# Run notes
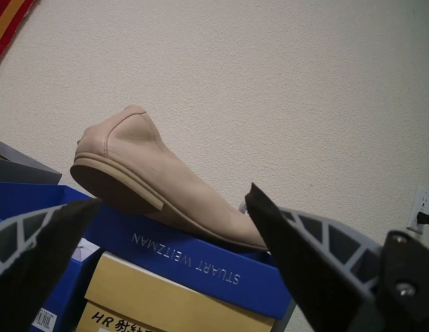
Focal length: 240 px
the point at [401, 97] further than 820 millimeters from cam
no
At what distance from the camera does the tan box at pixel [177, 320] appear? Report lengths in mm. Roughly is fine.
164
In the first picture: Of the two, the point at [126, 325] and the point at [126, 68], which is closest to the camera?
point at [126, 325]
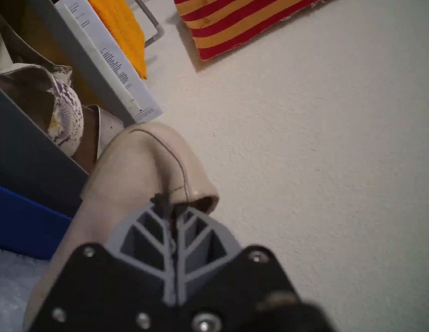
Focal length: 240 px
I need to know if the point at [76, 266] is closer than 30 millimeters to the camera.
no
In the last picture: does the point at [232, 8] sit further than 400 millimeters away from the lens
yes
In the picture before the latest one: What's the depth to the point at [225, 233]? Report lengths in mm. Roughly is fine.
177
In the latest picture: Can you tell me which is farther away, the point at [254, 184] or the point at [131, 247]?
point at [254, 184]
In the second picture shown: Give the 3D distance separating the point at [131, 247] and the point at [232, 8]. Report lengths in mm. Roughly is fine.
634
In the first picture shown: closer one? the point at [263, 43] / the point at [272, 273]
point at [272, 273]
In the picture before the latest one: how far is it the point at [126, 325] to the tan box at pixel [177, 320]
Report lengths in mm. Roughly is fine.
37
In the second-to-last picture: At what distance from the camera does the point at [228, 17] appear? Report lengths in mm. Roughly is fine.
552
